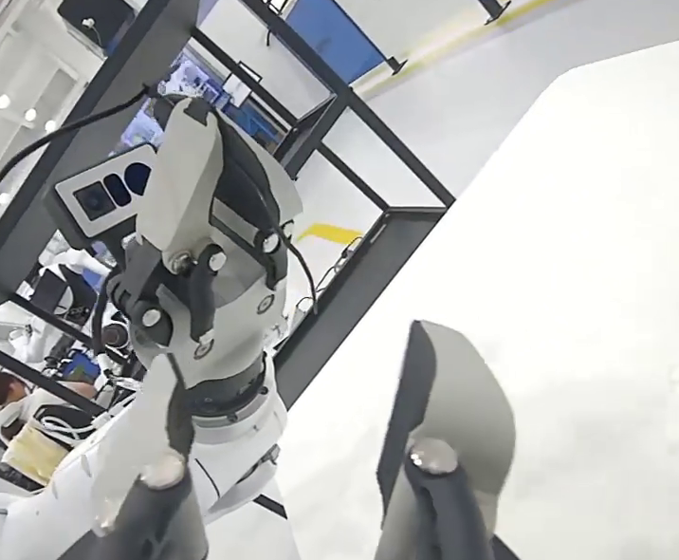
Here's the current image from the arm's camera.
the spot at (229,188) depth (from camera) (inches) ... 6.4
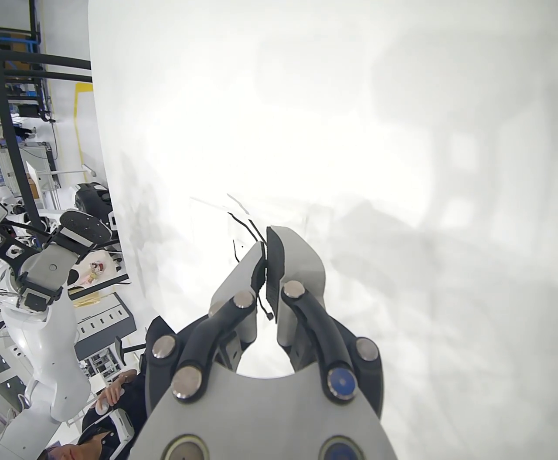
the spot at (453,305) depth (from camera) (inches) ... 4.6
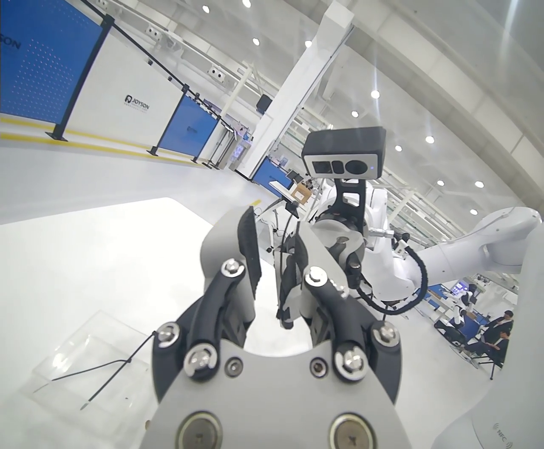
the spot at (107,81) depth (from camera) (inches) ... 71.6
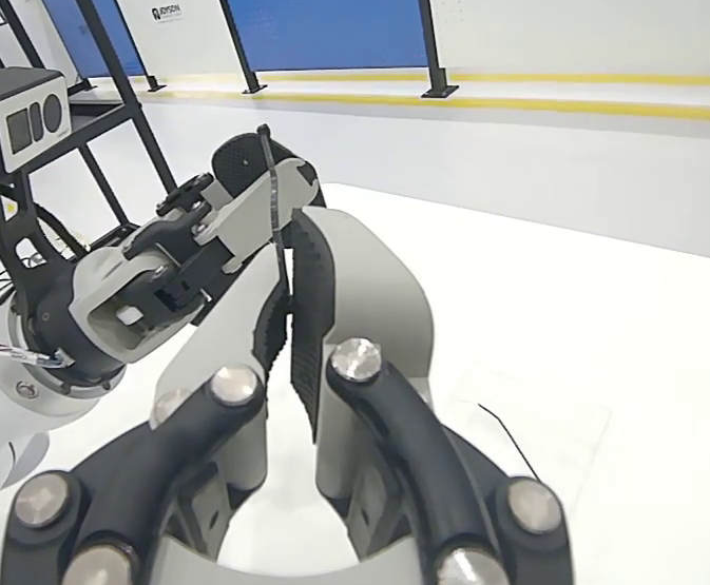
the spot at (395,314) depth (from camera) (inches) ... 3.7
